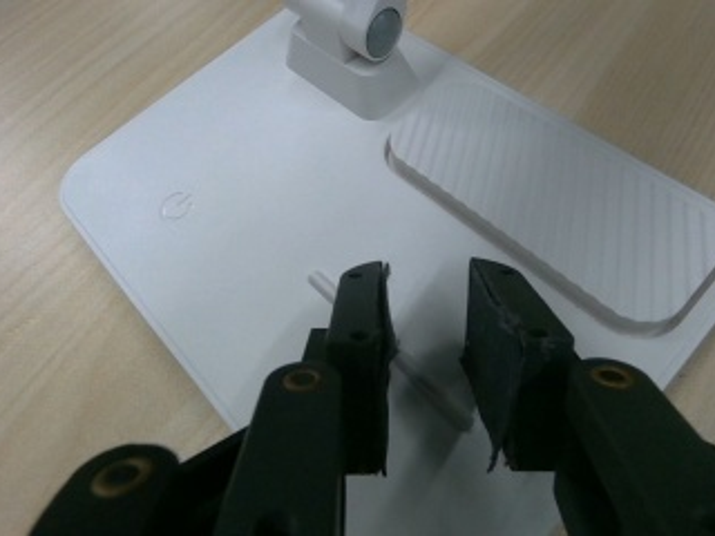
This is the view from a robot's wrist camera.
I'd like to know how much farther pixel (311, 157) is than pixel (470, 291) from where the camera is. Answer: 2.1 in
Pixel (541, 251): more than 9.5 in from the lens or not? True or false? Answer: false
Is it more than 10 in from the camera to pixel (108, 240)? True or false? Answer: false
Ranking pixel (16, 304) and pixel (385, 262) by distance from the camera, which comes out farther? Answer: pixel (16, 304)
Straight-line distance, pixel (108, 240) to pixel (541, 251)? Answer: 4.8 in
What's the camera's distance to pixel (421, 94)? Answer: 5.9 in
